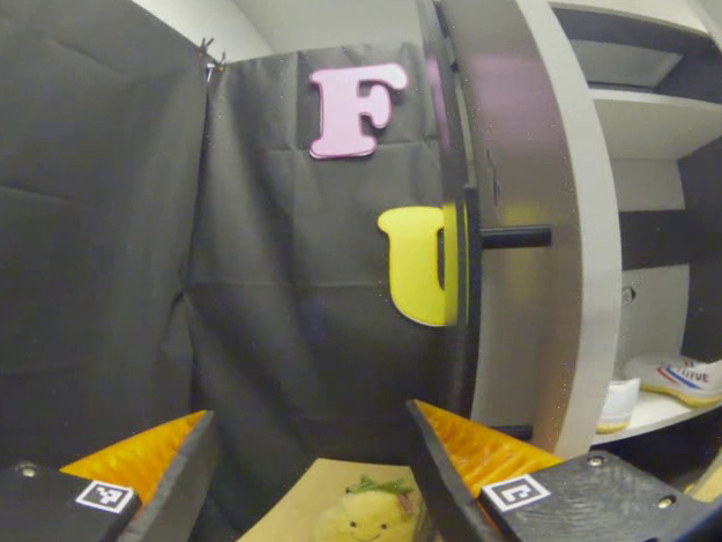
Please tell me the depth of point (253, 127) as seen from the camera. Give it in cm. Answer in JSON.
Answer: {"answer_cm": 31.1}
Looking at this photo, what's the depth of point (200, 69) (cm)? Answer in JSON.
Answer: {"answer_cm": 30.5}
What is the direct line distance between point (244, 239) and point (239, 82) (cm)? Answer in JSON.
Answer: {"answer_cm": 19.0}
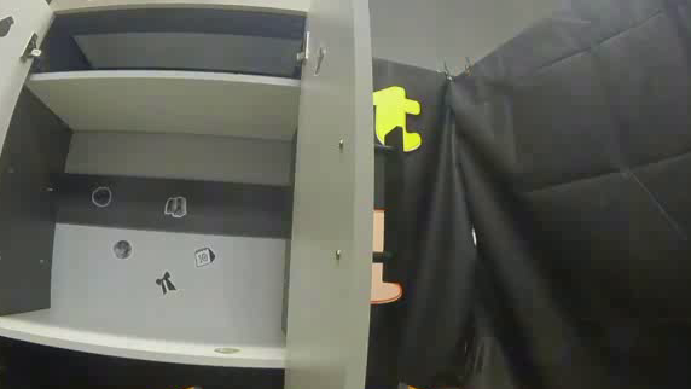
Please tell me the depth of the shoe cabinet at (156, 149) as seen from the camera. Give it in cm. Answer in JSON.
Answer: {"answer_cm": 74.3}
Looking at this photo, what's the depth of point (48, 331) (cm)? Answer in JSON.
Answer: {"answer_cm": 39.7}
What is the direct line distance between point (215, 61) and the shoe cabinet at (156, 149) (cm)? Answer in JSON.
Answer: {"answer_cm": 24.5}
